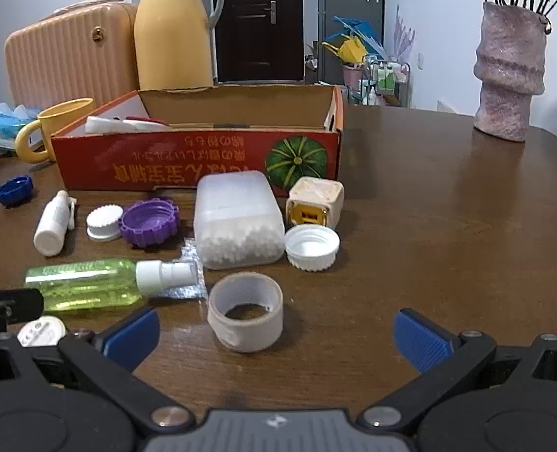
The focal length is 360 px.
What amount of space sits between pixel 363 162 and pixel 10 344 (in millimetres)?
418

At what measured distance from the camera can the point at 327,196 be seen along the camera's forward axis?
29.2cm

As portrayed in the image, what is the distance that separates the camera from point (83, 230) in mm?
315

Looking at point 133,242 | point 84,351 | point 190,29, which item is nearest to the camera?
point 84,351

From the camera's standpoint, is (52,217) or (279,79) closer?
(52,217)

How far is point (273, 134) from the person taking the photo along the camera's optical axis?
320mm

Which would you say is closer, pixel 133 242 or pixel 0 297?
pixel 0 297

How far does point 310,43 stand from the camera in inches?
159.83

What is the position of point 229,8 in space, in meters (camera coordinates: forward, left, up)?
(4.027, 0.629, 2.807)

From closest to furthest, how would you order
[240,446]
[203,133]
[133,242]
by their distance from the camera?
[240,446], [133,242], [203,133]

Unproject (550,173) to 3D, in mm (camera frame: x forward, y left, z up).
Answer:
(424, -407, 79)

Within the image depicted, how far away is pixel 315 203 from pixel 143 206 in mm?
155

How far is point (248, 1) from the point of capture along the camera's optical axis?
3.95m

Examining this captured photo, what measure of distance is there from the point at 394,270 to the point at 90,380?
0.23m

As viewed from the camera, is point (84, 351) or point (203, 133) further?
point (203, 133)

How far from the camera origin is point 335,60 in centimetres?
279.0

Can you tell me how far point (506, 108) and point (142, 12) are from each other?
2.141ft

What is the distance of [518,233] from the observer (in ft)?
0.98

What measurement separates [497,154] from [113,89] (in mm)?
659

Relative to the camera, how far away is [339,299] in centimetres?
23.9

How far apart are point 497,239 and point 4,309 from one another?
1.205ft

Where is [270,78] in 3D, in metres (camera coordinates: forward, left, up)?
(4.461, 0.111, 1.935)

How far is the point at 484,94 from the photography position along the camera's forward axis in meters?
0.54
